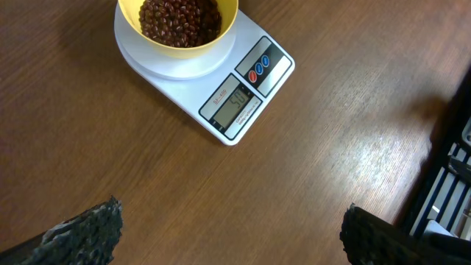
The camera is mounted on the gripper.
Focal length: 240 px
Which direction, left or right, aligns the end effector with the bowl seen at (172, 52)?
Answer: left
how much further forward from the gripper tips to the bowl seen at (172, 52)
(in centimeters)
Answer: 18.4cm
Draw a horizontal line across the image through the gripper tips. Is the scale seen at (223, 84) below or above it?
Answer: above
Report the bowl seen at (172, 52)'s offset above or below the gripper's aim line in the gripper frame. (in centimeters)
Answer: up by 3.8cm
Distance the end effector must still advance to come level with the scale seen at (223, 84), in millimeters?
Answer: 225mm
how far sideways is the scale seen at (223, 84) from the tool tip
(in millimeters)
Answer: left by 15mm
